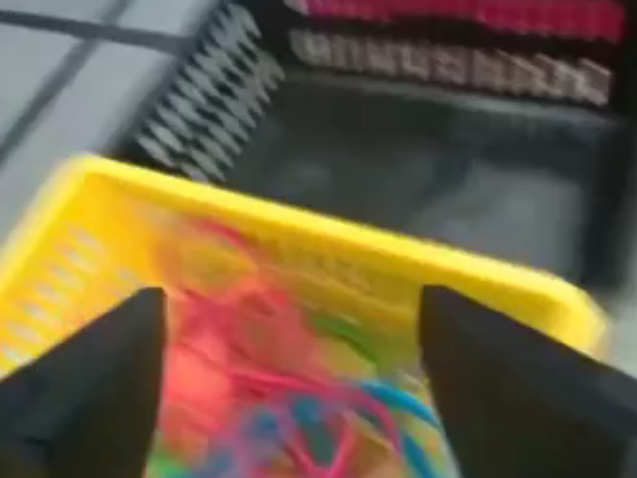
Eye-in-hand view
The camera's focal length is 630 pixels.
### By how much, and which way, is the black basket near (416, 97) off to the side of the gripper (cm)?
5.8 centimeters to the right

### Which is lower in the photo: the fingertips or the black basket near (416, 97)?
The fingertips

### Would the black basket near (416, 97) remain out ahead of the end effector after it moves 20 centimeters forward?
No

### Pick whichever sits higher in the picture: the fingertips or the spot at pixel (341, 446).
The fingertips

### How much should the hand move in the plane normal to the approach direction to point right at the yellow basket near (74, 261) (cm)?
6.5 centimeters to the left, then 3.1 centimeters down

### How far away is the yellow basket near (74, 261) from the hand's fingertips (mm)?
112 millimeters

